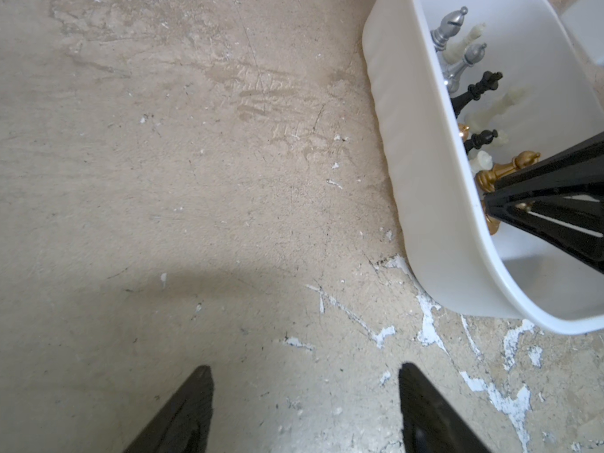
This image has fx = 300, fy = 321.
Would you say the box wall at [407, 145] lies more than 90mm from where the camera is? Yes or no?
Yes
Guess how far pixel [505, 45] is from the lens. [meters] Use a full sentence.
From the viewpoint of this photo, pixel [505, 45] is 0.254m away.
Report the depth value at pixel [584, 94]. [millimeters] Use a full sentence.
From the viewpoint of this photo, pixel [584, 94] is 211mm away.
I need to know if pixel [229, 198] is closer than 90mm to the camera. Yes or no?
No
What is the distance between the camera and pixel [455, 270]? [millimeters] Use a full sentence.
The z-distance from the camera to pixel [455, 270] is 146mm.
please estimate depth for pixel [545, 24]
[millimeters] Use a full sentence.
Pixel [545, 24] has a depth from the camera of 229mm.
